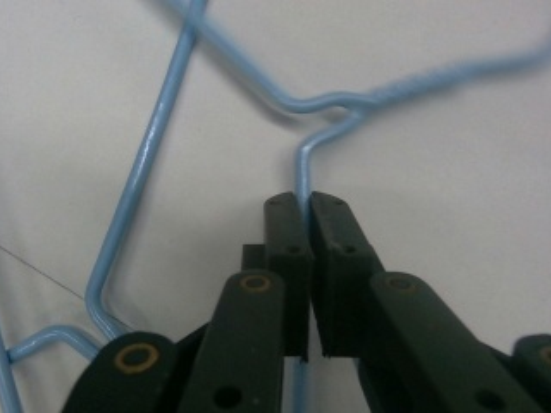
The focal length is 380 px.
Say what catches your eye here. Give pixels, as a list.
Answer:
- blue hanger [300, 178]

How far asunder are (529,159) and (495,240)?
26 millimetres

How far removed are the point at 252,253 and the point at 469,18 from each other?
0.099 metres

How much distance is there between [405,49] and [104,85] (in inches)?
3.70

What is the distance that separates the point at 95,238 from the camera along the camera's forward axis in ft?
0.369

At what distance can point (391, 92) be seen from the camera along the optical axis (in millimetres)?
114

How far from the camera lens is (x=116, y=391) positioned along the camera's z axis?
4.6 centimetres

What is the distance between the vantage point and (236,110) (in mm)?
115

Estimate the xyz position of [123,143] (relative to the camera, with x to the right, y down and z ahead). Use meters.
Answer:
(-0.047, -0.019, 0.114)

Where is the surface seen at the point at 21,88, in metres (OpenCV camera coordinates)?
(-0.081, -0.037, 0.116)

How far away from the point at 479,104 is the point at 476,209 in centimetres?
3.2

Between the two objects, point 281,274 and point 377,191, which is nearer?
point 281,274

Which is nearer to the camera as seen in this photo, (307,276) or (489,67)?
(307,276)

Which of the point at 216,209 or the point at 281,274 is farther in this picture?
the point at 216,209

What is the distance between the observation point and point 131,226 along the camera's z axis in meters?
0.112

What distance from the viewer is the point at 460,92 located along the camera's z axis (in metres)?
0.114

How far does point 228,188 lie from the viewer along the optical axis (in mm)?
113

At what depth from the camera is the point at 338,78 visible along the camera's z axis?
0.376 ft
